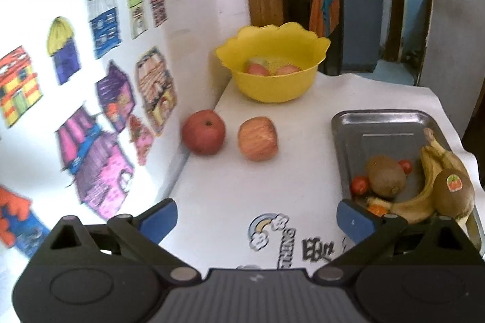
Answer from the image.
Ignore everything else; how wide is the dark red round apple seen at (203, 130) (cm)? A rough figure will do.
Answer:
7
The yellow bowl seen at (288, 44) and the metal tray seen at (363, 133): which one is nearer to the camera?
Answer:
metal tray
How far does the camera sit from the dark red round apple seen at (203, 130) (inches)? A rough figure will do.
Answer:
14
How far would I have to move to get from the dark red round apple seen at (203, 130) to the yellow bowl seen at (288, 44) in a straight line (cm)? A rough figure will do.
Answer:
30
